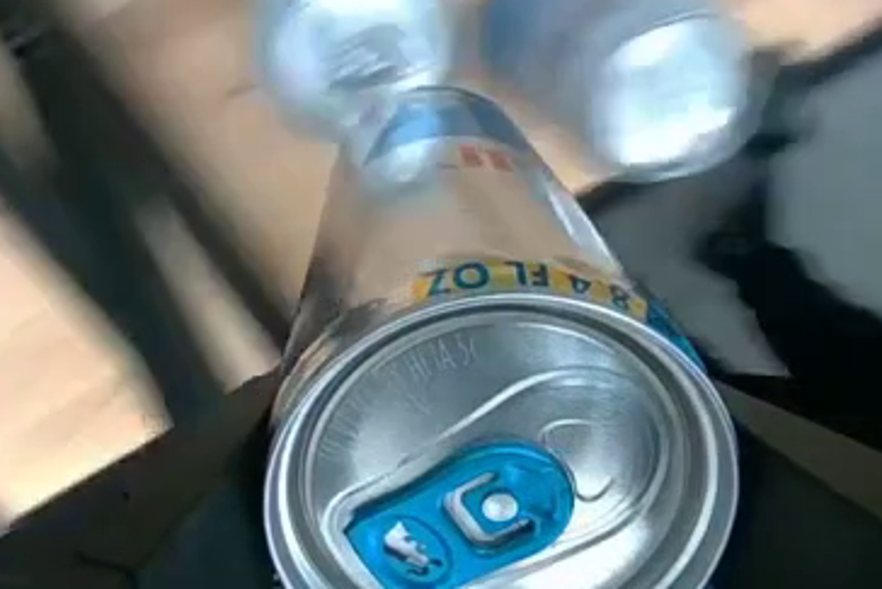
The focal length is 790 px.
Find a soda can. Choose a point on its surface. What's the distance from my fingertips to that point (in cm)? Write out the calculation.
Where the fingertips would meet: pixel (476, 413), depth ≈ 11.0 cm
Soda can: pixel (502, 485), depth ≈ 8.7 cm
Ahead = object depth - fingertip depth = 8.7 - 11.0 = -2.3 cm
Right of the fingertips ≈ 0.1 cm
Down from the fingertips ≈ 0.4 cm
Total distance = sqrt(ahead^2 + right^2 + down^2) = sqrt((-2.3)^2 + 0.1^2 + 0.4^2) = 2.3 cm
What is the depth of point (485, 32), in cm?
34.4
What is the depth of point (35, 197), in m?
0.336
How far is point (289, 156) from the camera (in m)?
0.360
